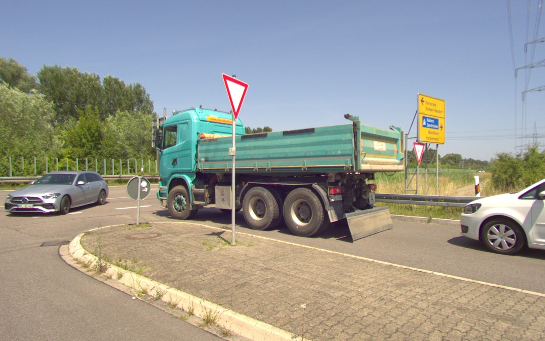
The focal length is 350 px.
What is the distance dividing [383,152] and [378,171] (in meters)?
0.55

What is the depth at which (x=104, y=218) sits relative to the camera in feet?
36.3

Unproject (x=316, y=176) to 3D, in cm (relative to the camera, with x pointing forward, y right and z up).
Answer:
(808, 101, -14)

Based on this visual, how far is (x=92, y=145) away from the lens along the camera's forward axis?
2787cm

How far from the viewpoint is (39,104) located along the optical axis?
24571 millimetres

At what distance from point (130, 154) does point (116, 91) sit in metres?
44.0

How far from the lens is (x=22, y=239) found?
7.66 m

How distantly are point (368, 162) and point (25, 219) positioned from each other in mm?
10552

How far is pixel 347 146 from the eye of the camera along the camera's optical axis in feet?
23.5

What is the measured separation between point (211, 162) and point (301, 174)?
8.98 ft

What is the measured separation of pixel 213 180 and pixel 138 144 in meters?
25.7

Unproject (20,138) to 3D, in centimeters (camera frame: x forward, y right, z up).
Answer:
(2540, -1862, 228)

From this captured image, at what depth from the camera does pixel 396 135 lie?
859 centimetres

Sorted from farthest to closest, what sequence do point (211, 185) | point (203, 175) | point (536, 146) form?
1. point (536, 146)
2. point (203, 175)
3. point (211, 185)

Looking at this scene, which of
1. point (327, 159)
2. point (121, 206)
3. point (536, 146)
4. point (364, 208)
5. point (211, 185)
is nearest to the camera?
point (327, 159)

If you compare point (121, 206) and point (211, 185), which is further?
point (121, 206)

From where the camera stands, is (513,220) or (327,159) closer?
(513,220)

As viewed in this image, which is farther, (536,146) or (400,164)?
(536,146)

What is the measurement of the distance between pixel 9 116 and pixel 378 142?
84.6ft

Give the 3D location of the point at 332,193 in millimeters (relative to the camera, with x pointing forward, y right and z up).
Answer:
(7559, 1285, -476)

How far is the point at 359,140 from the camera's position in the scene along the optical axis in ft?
22.9

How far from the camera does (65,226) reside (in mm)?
9451

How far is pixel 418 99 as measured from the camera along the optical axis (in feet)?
38.5
